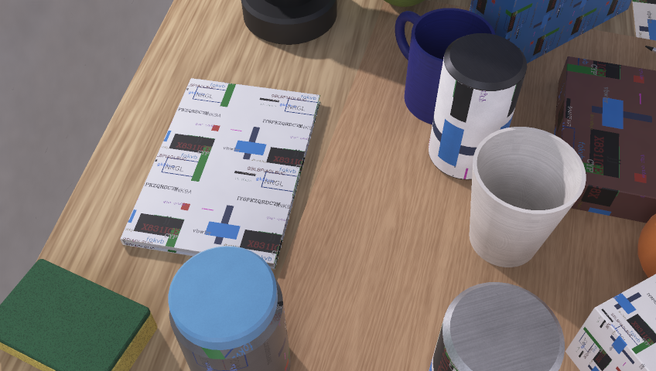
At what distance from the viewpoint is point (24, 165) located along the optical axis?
81.7 cm

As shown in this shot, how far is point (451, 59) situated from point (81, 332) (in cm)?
35.1

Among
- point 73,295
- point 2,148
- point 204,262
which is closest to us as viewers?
point 204,262

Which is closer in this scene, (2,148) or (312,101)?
(312,101)

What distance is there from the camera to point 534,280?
1.838 ft

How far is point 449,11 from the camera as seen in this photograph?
642 millimetres

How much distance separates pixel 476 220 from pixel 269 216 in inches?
6.90

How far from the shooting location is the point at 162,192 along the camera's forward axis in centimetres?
60.7

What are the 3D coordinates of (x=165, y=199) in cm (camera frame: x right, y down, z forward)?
(-14.4, 1.3, 60.2)

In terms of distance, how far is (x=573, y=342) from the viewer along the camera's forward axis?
50.6cm

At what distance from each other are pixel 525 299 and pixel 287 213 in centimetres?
23.4

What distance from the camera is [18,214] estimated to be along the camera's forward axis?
0.821m

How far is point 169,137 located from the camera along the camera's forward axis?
2.118 feet

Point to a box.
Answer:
(611, 135)

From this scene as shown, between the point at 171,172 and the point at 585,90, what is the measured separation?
1.287 feet

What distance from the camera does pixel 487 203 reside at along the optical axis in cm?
50.3

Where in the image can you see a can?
[473,99]

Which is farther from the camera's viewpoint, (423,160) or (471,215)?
(423,160)

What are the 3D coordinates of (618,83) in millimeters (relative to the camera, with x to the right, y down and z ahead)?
(275, -96, 645)
